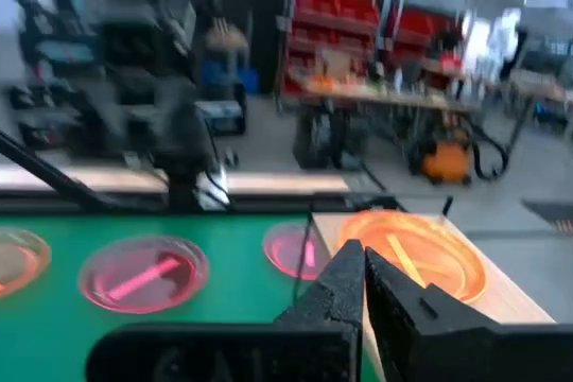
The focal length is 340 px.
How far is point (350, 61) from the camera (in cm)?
311.9
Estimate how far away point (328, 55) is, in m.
3.01
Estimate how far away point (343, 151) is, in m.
3.02
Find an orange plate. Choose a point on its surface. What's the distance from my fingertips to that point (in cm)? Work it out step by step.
Where the fingertips would meet: pixel (358, 251), depth ~ 10.9 cm
Orange plate: pixel (414, 242), depth ~ 38.2 cm
Forward = object depth - fingertip depth = 38.2 - 10.9 = 27.3 cm
Right of the fingertips ~ 8.9 cm
Down from the fingertips ~ 3.7 cm
Distance = sqrt(forward**2 + right**2 + down**2) = sqrt(27.3**2 + 8.9**2 + 3.7**2) = 29.0 cm
